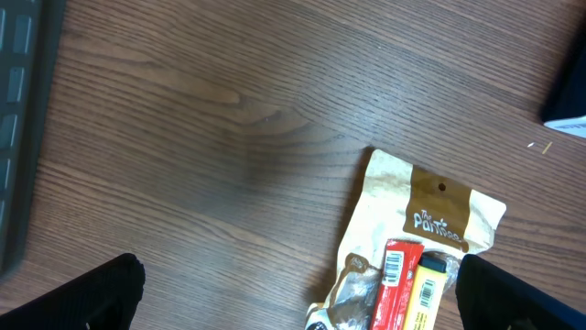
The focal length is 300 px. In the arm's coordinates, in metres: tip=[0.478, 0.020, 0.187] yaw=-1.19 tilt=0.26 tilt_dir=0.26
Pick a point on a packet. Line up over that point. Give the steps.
Packet: at (417, 207)
Going straight down, the gripper lands at: (287, 161)
Gap right in the image ~ 0.116 m
Gap up in the image ~ -0.036 m
Image right, in the arm's axes = (cos(yaw), sin(yaw)) = (cos(-1.19), sin(-1.19)) = (0.372, -0.928)
Image up, in the arm's axes = (-sin(yaw), cos(yaw)) = (0.928, 0.372)
Move = gap right * image right + gap up * image up = 0.116 * (0.372, -0.928) + (-0.036) * (0.928, 0.372) = (0.010, -0.121) m
New position = tip + move = (0.478, 0.020) + (0.010, -0.121) = (0.488, -0.101) m
Distance to move = sqrt(0.010**2 + (-0.121)**2) = 0.121 m
Lined up before moving (within 0.02 m)? 0.121 >= 0.02, so no
